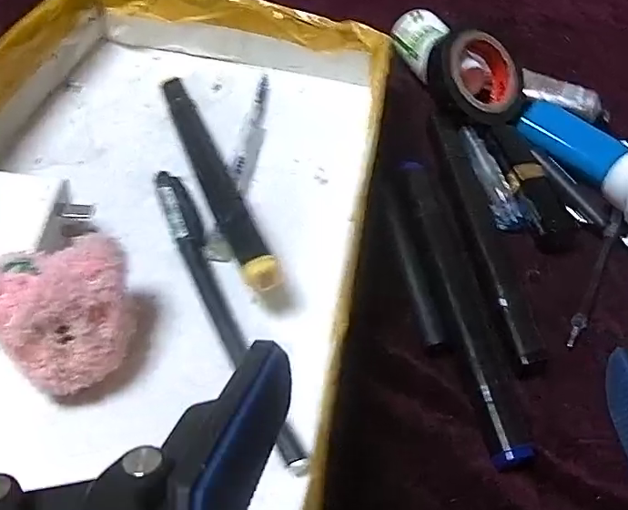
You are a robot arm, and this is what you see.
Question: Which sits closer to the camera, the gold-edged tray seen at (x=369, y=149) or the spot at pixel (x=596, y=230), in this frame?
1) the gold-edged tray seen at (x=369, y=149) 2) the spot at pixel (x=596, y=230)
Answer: 1

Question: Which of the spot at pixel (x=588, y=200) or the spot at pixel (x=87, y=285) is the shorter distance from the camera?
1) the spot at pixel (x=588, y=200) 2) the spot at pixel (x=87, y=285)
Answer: 2

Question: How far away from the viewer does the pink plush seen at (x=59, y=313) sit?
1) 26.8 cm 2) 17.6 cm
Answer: 2

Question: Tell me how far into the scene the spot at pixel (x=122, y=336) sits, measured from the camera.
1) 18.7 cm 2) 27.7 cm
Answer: 1

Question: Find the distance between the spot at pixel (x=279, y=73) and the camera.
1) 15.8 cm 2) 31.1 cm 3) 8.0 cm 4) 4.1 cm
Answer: 2

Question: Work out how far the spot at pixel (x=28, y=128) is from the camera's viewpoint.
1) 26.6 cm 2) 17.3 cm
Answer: 1

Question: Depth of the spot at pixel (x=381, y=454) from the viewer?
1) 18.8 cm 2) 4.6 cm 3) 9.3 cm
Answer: 1

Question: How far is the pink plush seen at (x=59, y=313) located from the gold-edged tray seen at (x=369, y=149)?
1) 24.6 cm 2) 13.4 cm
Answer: 2

